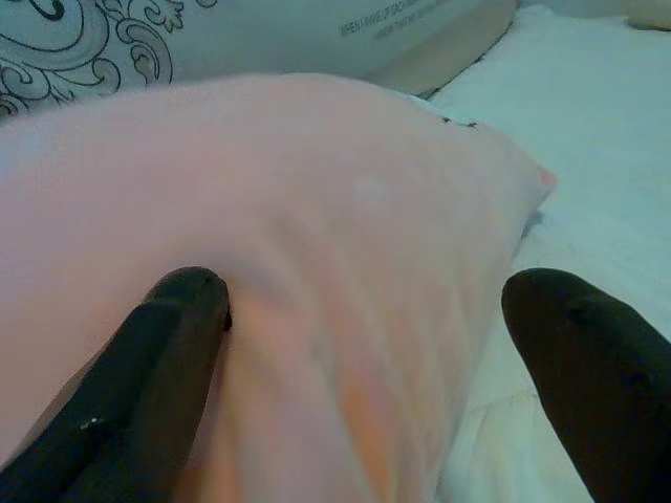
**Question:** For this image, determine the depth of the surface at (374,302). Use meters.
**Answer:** 0.133m

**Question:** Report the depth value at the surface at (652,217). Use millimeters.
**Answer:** 336mm

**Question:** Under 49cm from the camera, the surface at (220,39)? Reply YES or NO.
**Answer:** YES

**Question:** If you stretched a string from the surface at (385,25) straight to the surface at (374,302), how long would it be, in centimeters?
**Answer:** 45.2cm

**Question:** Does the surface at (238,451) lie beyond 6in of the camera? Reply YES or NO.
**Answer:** NO

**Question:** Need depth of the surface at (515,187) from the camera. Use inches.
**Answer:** 10.1in

